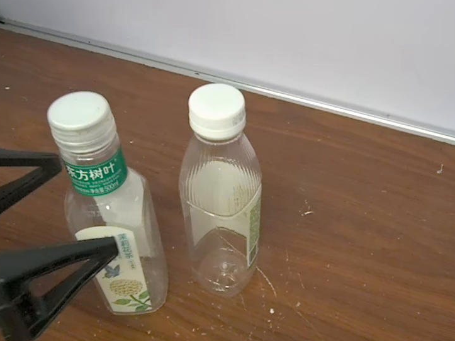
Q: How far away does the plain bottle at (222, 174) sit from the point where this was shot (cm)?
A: 32.7 centimeters, roughly.
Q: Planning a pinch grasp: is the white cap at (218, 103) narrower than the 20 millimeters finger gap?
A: nope
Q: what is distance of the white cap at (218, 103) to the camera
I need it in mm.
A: It's about 309 millimeters away.
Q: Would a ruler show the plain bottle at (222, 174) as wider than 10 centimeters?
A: nope
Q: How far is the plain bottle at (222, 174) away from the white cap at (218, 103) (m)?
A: Straight line: 0.050 meters.
